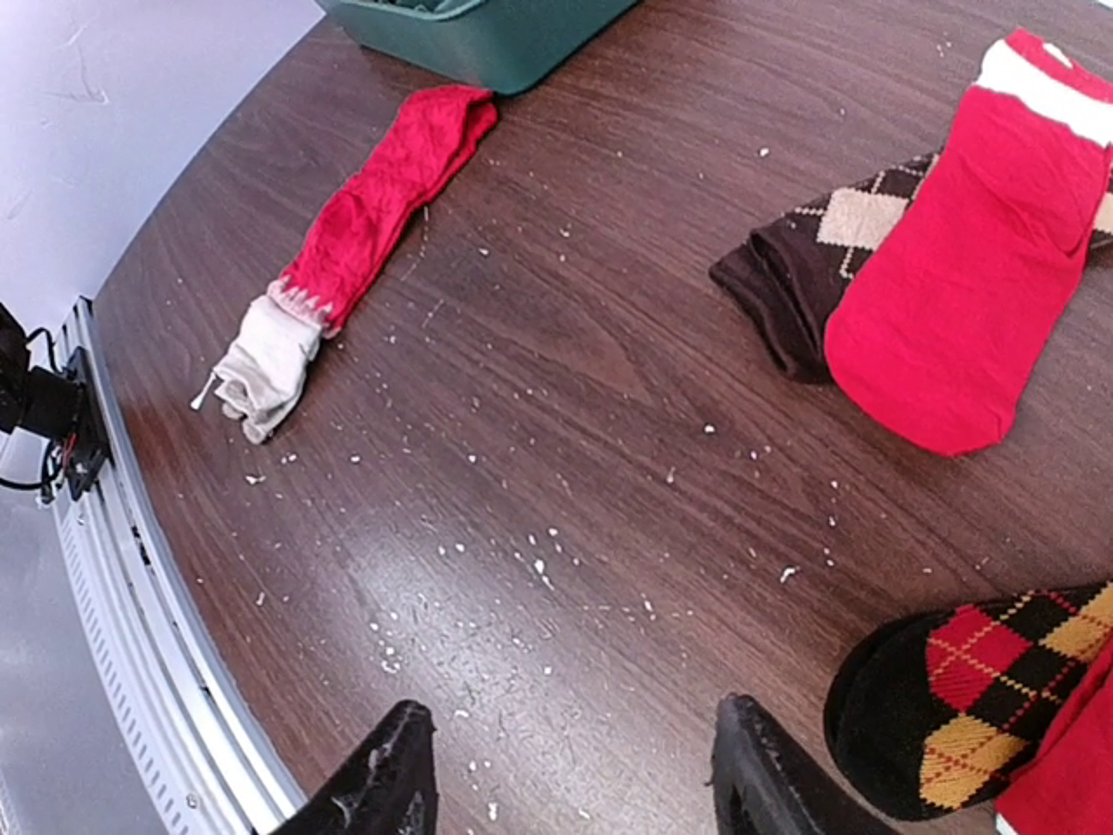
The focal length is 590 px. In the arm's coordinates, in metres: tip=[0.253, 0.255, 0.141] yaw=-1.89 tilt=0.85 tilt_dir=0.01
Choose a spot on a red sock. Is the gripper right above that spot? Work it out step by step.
Red sock: pixel (941, 326)
Spot straight below the gripper: (692, 678)
Offset right in the image ≈ 0.115 m
Offset up in the image ≈ 0.120 m
Image right, in the arm's axes = (cos(yaw), sin(yaw)) = (cos(-1.89), sin(-1.89)) = (-0.314, -0.949)
Image up, in the arm's axes = (-sin(yaw), cos(yaw)) = (0.949, -0.314)
Move = offset right · image right + offset up · image up = 0.115 · (-0.314, -0.949) + 0.120 · (0.949, -0.314) = (0.078, -0.147) m
Target = tip + move = (0.253, 0.255) + (0.078, -0.147) = (0.331, 0.108) m
Distance to move = √(0.078² + (-0.147)²) = 0.166 m
Lined up (within 0.02 m)? 0.166 ≥ 0.02, so no
